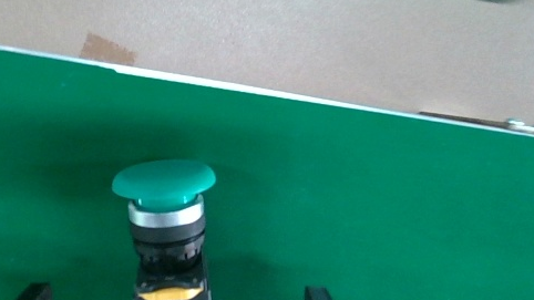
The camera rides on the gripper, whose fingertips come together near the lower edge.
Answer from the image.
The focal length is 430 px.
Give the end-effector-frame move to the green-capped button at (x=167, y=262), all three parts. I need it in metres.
Left by 0.004 m, up by 0.019 m, back by 0.012 m.
